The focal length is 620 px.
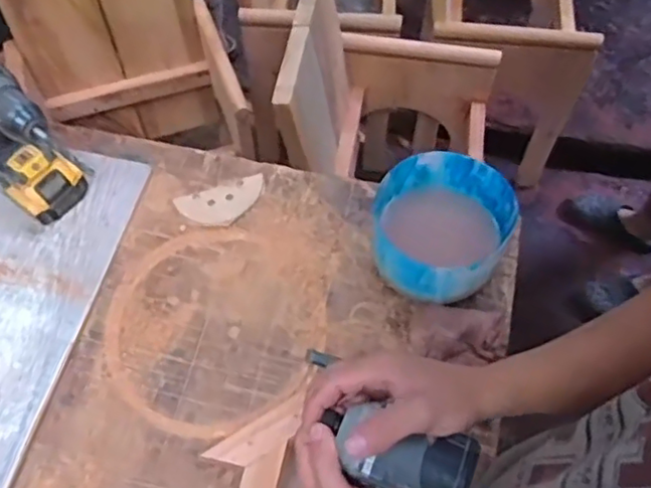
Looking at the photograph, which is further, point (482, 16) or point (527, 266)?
point (482, 16)

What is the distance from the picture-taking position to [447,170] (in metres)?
0.746

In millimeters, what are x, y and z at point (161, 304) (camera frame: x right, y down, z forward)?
(-204, 75, 772)

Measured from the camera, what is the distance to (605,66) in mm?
2321

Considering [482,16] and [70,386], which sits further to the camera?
[482,16]

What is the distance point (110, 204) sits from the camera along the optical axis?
0.818 m

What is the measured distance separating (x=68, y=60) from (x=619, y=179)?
5.653 ft

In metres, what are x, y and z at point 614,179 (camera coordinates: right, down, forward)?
(0.966, -0.215, 2.097)

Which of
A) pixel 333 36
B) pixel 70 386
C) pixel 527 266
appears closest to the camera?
pixel 70 386

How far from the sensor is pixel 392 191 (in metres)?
0.765

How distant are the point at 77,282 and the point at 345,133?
0.861 meters

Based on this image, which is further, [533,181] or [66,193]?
[533,181]

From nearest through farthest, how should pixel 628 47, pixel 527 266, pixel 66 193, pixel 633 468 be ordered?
pixel 633 468, pixel 66 193, pixel 527 266, pixel 628 47

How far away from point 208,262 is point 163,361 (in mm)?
140

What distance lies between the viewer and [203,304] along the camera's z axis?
774mm

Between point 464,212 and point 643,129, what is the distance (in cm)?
175.8

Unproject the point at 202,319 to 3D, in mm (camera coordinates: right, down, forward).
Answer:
(-152, 93, 765)

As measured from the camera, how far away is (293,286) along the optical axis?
0.785 metres

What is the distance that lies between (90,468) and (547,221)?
5.256 feet

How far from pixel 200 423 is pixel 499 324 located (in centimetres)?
35.7

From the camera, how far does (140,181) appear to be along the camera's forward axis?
84.7 cm

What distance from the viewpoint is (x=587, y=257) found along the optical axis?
6.148ft

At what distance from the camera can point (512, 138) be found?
2.178m
